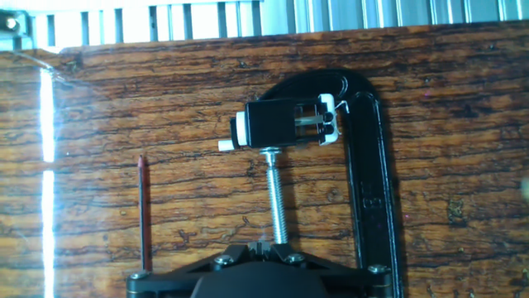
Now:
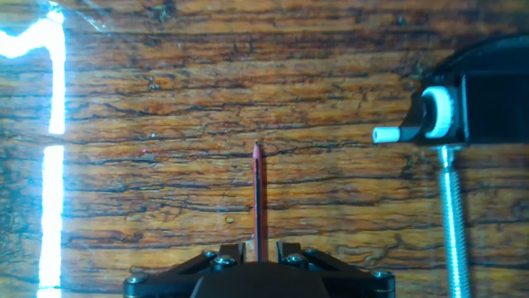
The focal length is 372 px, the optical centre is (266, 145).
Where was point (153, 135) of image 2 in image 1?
[67, 153]
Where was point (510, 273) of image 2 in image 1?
[327, 242]
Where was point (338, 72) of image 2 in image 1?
[200, 102]
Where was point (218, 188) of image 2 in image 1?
[114, 190]
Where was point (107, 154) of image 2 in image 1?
[36, 168]
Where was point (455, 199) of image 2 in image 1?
[277, 188]
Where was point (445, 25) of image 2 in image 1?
[273, 65]
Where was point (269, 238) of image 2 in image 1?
[152, 225]
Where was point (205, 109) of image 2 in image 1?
[104, 133]
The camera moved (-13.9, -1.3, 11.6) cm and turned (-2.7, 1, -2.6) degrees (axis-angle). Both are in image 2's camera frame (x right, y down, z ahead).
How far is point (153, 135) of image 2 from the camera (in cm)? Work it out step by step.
Match in image 1: (67, 153)
Lens distortion: small
Without the rotation = (67, 153) rotated by (2.7, -1, 2.6) degrees = (59, 126)
Shift in x = 59 - 153 = -94 px
Pixels from centre = 59 - 266 = -207 px
Depth = (focal length * move right - pixels from centre * move ahead) / shift = (372 * (-13.9) - (-207) * 11.6) / (-94) = (-5170.8 - (-2401.2)) / (-94) = -2769.6 / (-94) = 29.5 cm
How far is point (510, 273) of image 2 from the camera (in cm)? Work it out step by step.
Match in image 1: (327, 242)
Lens distortion: small
Without the rotation = (327, 242) rotated by (2.7, -1, 2.6) degrees = (316, 226)
Shift in x = 316 - 510 = -194 px
Pixels from centre = 316 - 266 = 50 px
Depth = (focal length * move right - pixels from centre * move ahead) / shift = (372 * (-13.9) - 50 * 11.6) / (-194) = (-5170.8 - 580) / (-194) = -5750.8 / (-194) = 29.6 cm
